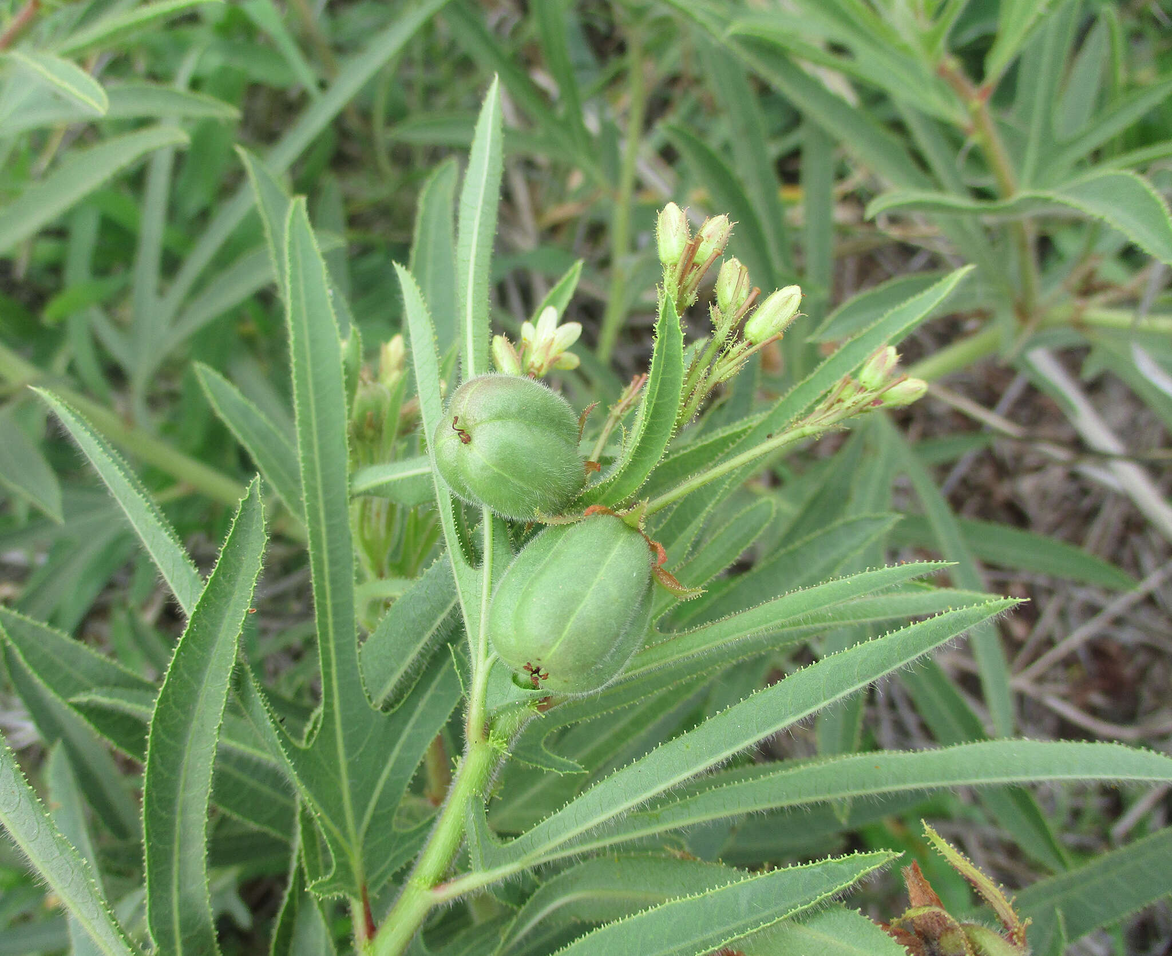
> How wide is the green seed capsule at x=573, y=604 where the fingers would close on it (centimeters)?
2.0 centimeters
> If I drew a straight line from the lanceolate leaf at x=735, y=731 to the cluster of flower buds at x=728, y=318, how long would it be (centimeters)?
5.7 centimeters
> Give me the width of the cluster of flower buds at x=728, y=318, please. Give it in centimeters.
1.8 centimeters
